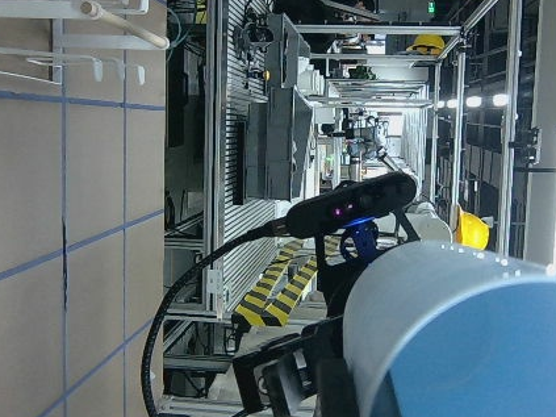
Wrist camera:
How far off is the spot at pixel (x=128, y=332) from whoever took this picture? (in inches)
51.0in
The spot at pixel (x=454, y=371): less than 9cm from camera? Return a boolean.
false
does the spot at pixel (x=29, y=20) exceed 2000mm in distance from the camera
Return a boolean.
false
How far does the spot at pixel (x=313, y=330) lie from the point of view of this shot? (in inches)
11.8in
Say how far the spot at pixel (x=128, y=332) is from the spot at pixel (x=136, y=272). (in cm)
12.2cm
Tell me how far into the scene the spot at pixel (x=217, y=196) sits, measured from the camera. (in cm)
192.1cm
